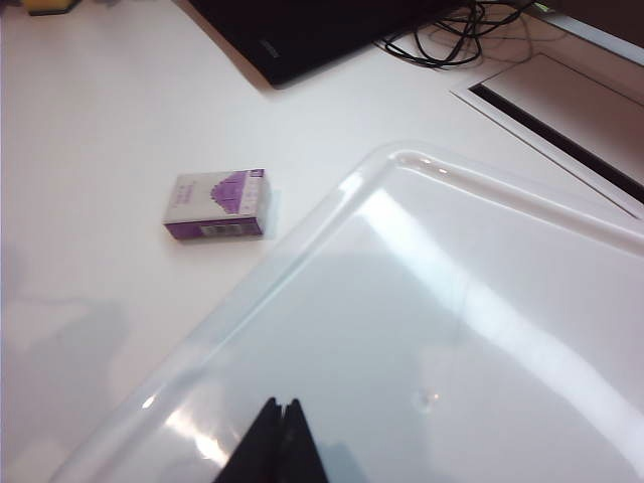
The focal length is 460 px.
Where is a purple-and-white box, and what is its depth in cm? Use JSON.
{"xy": [211, 203], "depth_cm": 35.7}
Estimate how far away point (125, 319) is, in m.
0.335
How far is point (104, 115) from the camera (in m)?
0.506
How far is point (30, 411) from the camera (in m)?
0.300
